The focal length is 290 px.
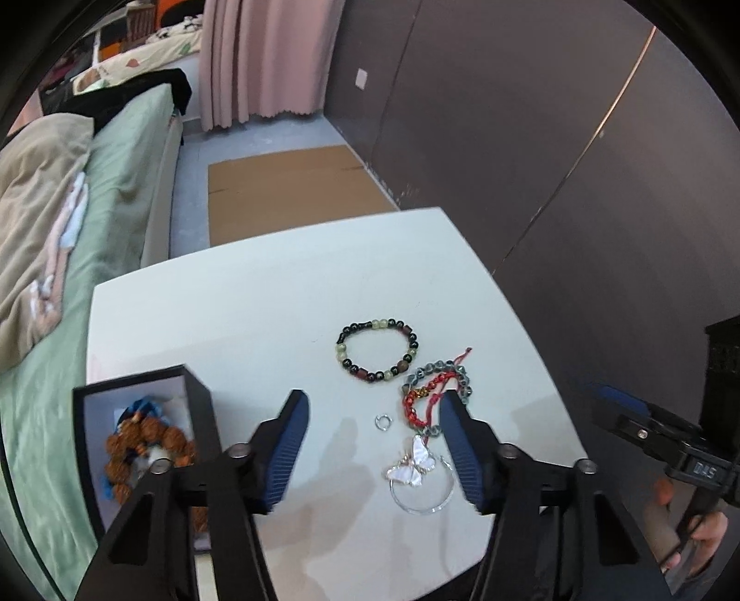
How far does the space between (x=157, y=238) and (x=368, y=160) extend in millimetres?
937

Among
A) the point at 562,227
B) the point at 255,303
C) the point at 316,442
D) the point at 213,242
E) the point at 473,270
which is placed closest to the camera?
the point at 316,442

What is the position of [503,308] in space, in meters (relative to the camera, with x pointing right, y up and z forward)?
(0.145, 0.014, 0.290)

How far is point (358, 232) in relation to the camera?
0.992ft

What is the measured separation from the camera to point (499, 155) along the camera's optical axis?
566 mm

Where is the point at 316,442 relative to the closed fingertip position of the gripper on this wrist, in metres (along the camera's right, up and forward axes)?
(-0.041, -0.055, 0.064)

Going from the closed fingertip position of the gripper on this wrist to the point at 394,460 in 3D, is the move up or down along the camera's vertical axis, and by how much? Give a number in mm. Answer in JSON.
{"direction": "down", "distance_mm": 71}

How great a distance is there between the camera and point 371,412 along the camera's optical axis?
21.4 centimetres

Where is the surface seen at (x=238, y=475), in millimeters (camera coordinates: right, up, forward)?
(-38, -44, 66)

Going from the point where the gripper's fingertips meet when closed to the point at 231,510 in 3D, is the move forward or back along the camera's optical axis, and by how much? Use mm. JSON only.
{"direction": "back", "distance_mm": 79}

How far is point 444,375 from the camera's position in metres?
0.238

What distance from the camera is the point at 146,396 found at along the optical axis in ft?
0.485

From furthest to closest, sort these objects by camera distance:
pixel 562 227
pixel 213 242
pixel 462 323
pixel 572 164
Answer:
pixel 213 242, pixel 562 227, pixel 572 164, pixel 462 323

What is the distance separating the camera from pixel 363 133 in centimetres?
108.2

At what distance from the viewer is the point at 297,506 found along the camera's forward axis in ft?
0.549

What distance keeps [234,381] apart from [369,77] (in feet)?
4.229

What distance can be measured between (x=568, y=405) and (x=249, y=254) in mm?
738

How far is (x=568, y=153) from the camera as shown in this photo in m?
0.405

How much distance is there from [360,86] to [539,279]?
112.7 centimetres

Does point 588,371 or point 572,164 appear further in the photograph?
point 588,371

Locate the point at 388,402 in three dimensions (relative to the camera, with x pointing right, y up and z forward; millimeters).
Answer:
(13, -65, 221)

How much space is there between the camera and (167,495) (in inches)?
1.98

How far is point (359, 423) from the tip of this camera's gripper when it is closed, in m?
0.090

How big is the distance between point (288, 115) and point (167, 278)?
1.640m

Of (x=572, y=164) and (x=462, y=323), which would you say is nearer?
(x=462, y=323)

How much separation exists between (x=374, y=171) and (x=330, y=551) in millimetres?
1250

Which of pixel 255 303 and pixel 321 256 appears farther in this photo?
pixel 321 256
